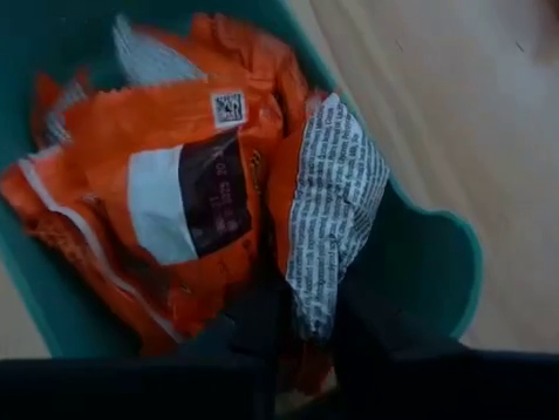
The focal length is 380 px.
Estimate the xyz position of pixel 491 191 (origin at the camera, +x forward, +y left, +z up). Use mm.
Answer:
(166, -89, 8)

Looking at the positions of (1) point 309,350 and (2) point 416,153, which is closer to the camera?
(1) point 309,350

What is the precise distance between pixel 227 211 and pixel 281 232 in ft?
0.059

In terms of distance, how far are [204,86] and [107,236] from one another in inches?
2.12

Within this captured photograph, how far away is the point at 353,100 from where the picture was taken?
0.621 feet

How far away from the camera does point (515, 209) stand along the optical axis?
0.162 meters

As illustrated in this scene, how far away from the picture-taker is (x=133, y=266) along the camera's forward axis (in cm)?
11.4

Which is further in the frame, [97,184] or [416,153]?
[416,153]

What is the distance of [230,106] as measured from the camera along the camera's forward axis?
112 mm

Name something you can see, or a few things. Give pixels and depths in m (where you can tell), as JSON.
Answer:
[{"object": "teal bowl", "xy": [423, 263]}, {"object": "orange candy", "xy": [159, 185], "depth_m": 0.102}]

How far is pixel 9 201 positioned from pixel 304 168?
89mm

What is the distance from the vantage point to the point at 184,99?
112 millimetres

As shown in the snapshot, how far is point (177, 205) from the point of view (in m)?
0.101

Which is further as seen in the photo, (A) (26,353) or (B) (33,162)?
(A) (26,353)

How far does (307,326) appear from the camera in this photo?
0.282 feet

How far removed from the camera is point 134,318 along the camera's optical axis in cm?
11.1

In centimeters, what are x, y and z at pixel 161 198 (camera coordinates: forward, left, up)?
(10.2, 3.2, 0.3)

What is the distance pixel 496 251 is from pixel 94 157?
0.151 m
